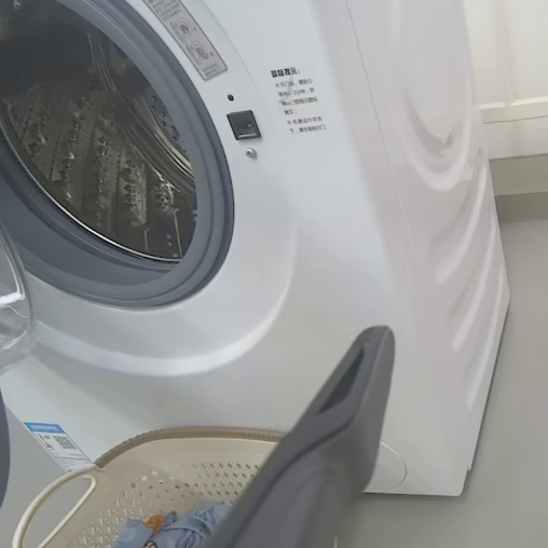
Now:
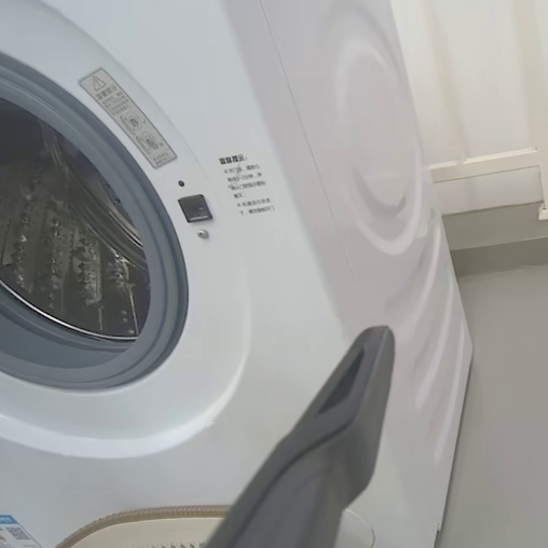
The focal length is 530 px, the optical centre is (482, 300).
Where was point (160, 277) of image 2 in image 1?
[207, 196]
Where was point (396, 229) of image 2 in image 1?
[445, 163]
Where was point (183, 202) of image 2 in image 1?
[232, 118]
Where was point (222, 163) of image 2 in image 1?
[274, 76]
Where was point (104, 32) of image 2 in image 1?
out of view
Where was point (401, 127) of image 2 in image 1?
[454, 57]
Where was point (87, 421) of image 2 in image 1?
[133, 339]
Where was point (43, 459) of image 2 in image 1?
[90, 372]
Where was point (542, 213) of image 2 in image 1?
out of view
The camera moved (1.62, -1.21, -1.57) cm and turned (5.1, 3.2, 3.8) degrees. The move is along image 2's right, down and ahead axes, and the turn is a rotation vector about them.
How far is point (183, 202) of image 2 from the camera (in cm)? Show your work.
In image 1: (232, 118)
Lens distortion: small
Corrected for the turn = (232, 118) rotated by (-5.1, -3.2, -3.8) degrees = (192, 183)
Disparity in y = 183 - 202 = -19 px
Pixels from centre = 183 - 300 = -117 px
Depth = (focal length · move down - pixels from centre · move ahead) / disparity = (530 · (-1.21) - (-117) · (-1.57)) / (-19) = (-641.3 - 183.69) / (-19) = -824.99 / (-19) = 43.4 cm
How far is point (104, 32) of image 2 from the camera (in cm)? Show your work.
In image 1: out of view, so can't triangulate
Estimated depth ≈ 36.1 cm
